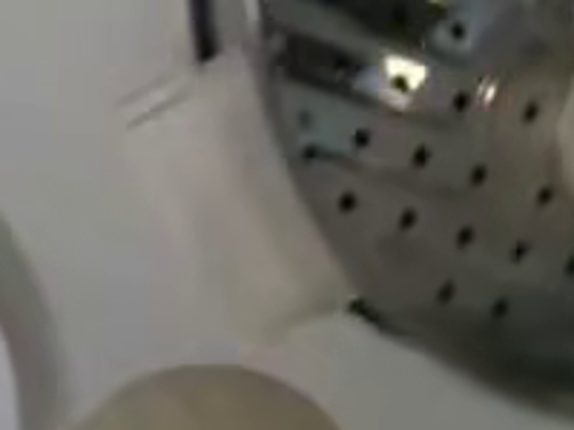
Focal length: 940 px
Can you tell how far point column 245, row 7 is from the camera (cm)? No need to be exact. Write numbers in words. -> twenty-eight centimetres
How much distance separates the camera from point column 466, row 90 (cm)? No need to be exact. Write numbers in words. -> thirty-six centimetres
Given point column 76, row 153 and point column 282, row 30, return the one farther from the camera. -> point column 76, row 153
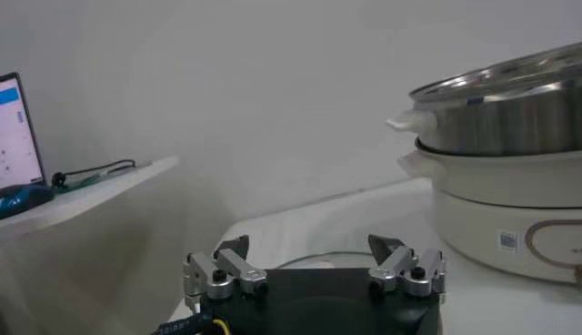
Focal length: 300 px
Can you tell how far point column 423, row 21 is from the camera (cm)? No need to be exact. Write numbers in words. -> sixty-three centimetres
How much distance separates the camera from point column 268, row 231 (cm)? No need to be exact. Write numbers in words. -> sixty-five centimetres
Given point column 46, row 244 and point column 498, row 147, return the one farther from the camera. -> point column 46, row 244
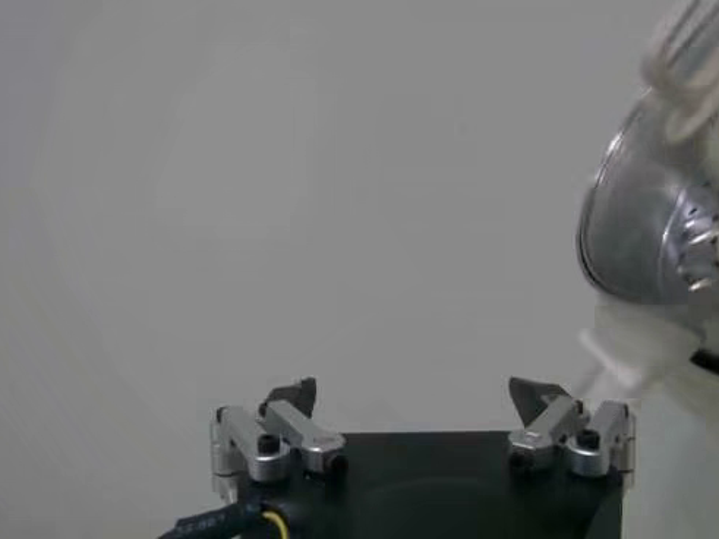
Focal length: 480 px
Can you tell how far point column 374, row 100 is from the camera (cm)? No need to be exact. Write numbers in words. -> fifty-six centimetres
How much distance separates the camera from point column 639, row 213 (cm)? No need to be exact. Write numbers in words. -> thirty-five centimetres
Given point column 129, row 82 and point column 634, row 337, return the one farther from the camera. -> point column 129, row 82
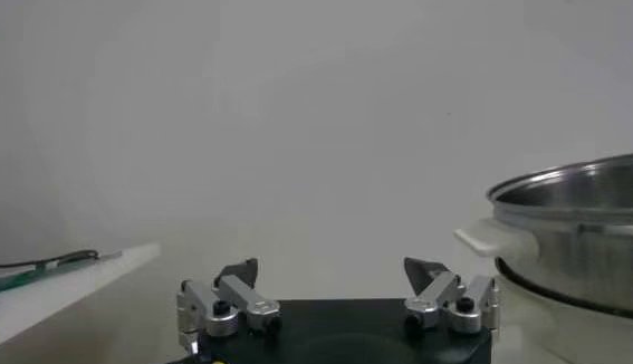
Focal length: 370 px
Can you tell how far point column 28, row 352 is from the camera (cm)? No need to be exact. Write numbers in words. -> seventy-two centimetres
How much distance separates the camera from point column 344, row 165 (cm)? No need to be exact. Write numbers in words. -> sixty-five centimetres
